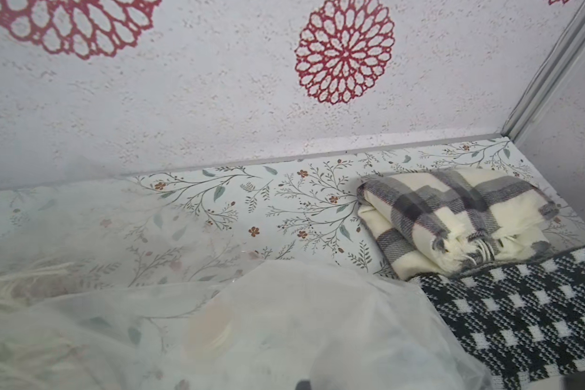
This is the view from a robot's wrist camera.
How long would the plaid scarf near column 449, row 222 be if I held it up to a ruler? Use a full sentence.
Answer:
Based on the photo, the length of the plaid scarf near column 449, row 222 is estimated at 27.5 centimeters.
What's the distance from my viewpoint to the plaid scarf near column 449, row 222? Use a full sentence.
Answer:
Looking through the camera, the plaid scarf near column 449, row 222 is about 43.1 centimeters away.
